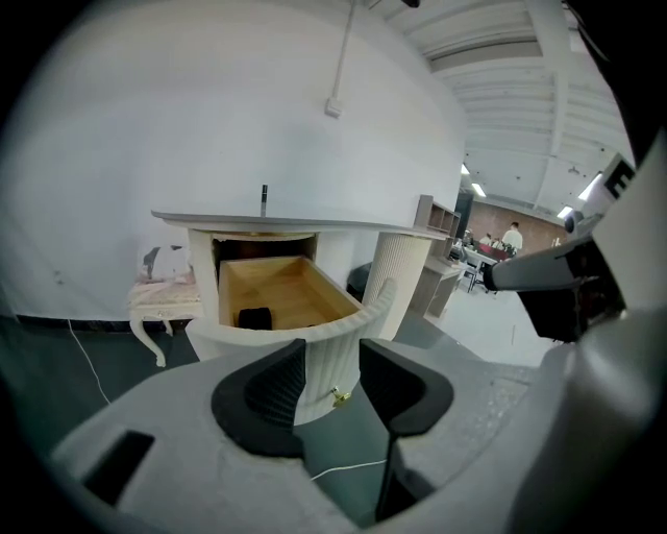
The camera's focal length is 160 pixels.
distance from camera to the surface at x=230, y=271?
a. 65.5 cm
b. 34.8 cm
b
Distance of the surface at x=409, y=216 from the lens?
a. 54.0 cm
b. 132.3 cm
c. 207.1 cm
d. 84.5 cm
b
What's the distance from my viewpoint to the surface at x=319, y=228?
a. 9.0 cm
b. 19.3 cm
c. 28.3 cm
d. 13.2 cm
c
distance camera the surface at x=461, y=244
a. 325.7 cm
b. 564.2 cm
a
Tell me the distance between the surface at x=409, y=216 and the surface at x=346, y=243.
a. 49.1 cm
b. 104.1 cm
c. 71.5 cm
c
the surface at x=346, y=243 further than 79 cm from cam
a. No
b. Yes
b
